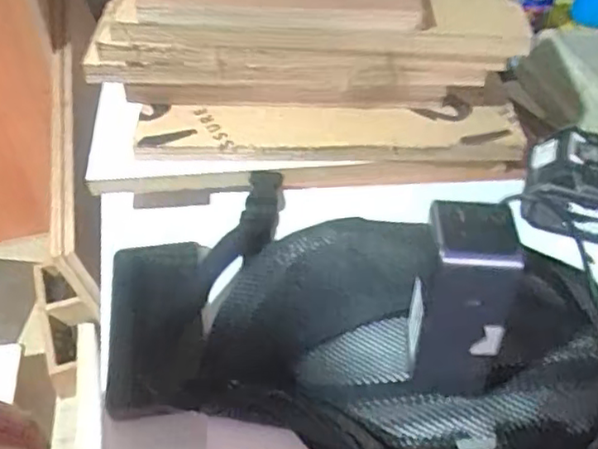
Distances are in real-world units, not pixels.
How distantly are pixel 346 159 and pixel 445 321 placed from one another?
10.50 inches

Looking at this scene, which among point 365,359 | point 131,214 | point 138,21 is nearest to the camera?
point 365,359

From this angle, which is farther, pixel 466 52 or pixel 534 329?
pixel 466 52

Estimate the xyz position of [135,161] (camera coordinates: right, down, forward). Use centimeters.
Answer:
(-15.8, -6.0, 62.6)

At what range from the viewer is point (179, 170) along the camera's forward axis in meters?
0.627

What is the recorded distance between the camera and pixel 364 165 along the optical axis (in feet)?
2.085

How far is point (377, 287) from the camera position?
48.4 cm

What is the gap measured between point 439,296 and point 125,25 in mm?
392

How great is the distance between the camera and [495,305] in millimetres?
377

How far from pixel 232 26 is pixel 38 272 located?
1398 mm

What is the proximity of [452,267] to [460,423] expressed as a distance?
0.404ft

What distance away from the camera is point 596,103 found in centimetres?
70.7

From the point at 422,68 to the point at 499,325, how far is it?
12.10 inches

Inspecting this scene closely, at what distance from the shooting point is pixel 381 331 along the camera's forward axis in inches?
18.79

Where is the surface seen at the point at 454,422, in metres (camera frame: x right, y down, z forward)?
(0.102, 0.130, 0.424)

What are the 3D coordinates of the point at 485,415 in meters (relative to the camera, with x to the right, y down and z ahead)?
(0.123, 0.126, 0.426)

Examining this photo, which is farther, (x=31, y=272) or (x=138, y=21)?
(x=31, y=272)

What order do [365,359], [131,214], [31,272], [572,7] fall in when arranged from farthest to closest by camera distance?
1. [31,272]
2. [572,7]
3. [131,214]
4. [365,359]

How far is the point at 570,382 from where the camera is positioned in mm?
455

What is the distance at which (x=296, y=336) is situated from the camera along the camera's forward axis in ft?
1.552

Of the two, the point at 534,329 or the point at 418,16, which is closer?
the point at 534,329

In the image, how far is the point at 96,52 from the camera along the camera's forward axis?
61.5 centimetres
